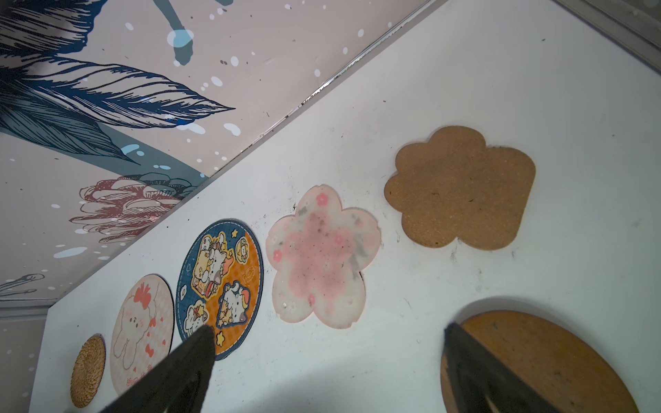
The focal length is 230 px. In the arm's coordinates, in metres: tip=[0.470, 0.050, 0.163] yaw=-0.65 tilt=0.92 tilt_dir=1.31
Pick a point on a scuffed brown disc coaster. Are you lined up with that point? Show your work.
Scuffed brown disc coaster: pixel (545, 355)
Spot straight below the gripper: (401, 315)
Offset right in the picture ≈ 0.100 m
Offset up in the picture ≈ -0.021 m
Picture right, in the arm's axes = (cos(yaw), sin(yaw)) = (cos(-0.65), sin(-0.65)) = (0.796, -0.605)
Picture up, in the arm's axes = (-sin(yaw), cos(yaw)) = (0.605, 0.796)
Move = offset right * picture right + offset up * picture up = 0.100 * (0.796, -0.605) + (-0.021) * (0.605, 0.796) = (0.067, -0.077) m
New position = tip + move = (0.470, 0.050) + (0.067, -0.077) = (0.537, -0.027) m
Length of the move = sqrt(0.067^2 + (-0.077)^2) = 0.102 m
Lined up (within 0.02 m)? 0.102 >= 0.02, so no
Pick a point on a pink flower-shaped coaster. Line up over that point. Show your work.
Pink flower-shaped coaster: pixel (322, 243)
Spot straight below the gripper: (401, 315)
Offset right in the picture ≈ -0.084 m
Offset up in the picture ≈ 0.072 m
Picture right, in the arm's axes = (cos(yaw), sin(yaw)) = (cos(-0.65), sin(-0.65)) = (0.796, -0.605)
Picture up, in the arm's axes = (-sin(yaw), cos(yaw)) = (0.605, 0.796)
Move = offset right * picture right + offset up * picture up = -0.084 * (0.796, -0.605) + 0.072 * (0.605, 0.796) = (-0.023, 0.108) m
New position = tip + move = (0.470, 0.050) + (-0.023, 0.108) = (0.447, 0.158) m
Length of the move = sqrt((-0.023)^2 + 0.108^2) = 0.110 m
Lined up to begin with (within 0.02 m)? 0.110 >= 0.02, so no
